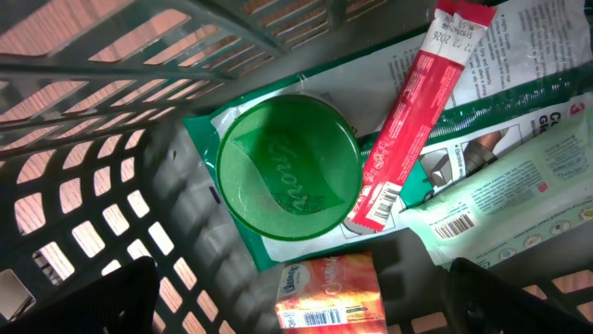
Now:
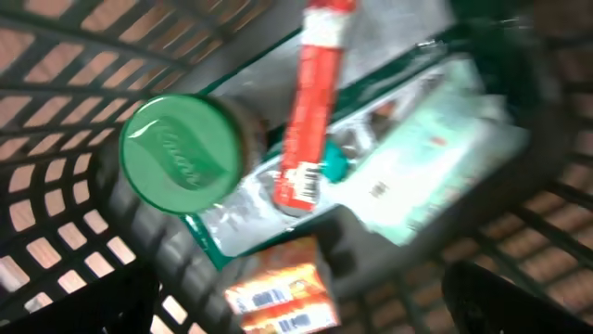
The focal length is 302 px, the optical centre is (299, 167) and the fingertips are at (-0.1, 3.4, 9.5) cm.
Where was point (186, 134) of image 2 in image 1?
[305, 153]
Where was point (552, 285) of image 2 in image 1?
out of view
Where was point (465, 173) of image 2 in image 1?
[557, 223]
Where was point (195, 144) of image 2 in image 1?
[312, 166]
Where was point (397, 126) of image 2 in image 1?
[498, 162]
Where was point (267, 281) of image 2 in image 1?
[323, 301]
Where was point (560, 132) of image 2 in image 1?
out of view
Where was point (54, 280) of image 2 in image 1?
[97, 272]
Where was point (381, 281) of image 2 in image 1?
[430, 311]
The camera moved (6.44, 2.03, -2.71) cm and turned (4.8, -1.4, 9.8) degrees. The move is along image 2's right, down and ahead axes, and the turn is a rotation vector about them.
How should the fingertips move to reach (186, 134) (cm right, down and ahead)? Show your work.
Match in image 1: (305, 153)
Lens distortion: small
Corrected for the turn = (305, 153) rotated by (-4.8, 1.4, -9.8) degrees = (312, 177)
Shift in x = 312 − 186 = 126 px
Pixels from centre = 312 − 299 = 13 px
Depth = (focal length × move right − pixels from centre × move ahead) / shift = (302 × 6.44 − 13 × (-2.71)) / 126 = (1944.88 − (-35.23)) / 126 = 1980.11 / 126 = 15.7 cm
Right of the camera = (x − centre x) × depth / focal length = (186 − 299) × 15.7 / 302 = -5.9 cm
Down from the camera = (y − centre y) × depth / focal length = (134 − 167) × 15.7 / 302 = -1.7 cm
From the fingertips = (right, down, depth) − fingertips = (-5.9, -1.7, 15.7) − (-0.1, 3.4, 9.5) = (-5.8, -5.1, 6.2) cm
Would the fingertips close on that exact spot? no
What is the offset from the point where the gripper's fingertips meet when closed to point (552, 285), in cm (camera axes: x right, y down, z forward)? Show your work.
Match in image 1: out of view, so can't triangulate
Depth by eye ≈ 17.5 cm
Right of the camera ≈ 14.9 cm
Down from the camera ≈ 6.9 cm
From the fingertips = (right, down, depth) − fingertips = (14.9, 6.9, 17.5) − (-0.1, 3.4, 9.5) = (15.0, 3.5, 8.0) cm
Would the fingertips close on that exact spot? no
